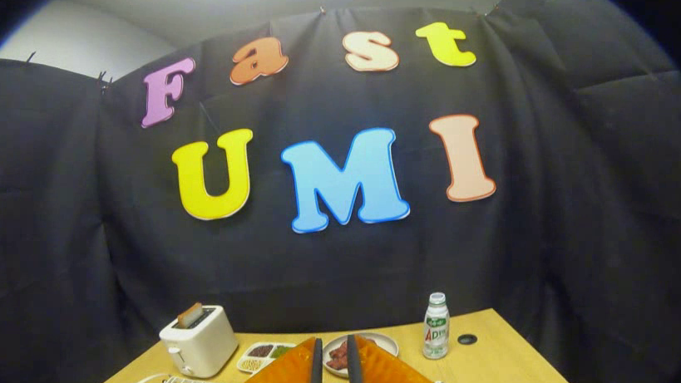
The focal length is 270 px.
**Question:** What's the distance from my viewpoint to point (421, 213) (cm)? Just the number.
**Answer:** 75.5

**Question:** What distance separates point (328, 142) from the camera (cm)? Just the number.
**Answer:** 78.1

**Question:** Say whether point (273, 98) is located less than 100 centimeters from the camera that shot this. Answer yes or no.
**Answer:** Yes.

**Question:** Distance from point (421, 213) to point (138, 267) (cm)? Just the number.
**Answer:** 100.6

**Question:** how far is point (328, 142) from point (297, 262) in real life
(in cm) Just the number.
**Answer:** 41.0

